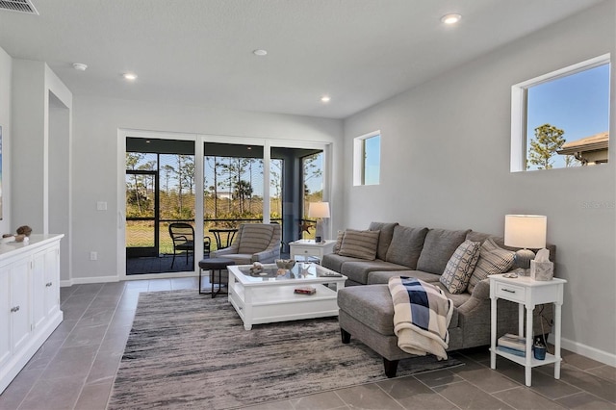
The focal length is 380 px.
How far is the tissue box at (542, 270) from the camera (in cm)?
260.7
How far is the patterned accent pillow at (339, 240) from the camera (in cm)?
521.9
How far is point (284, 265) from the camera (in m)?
4.293
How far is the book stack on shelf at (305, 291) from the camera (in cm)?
399.0
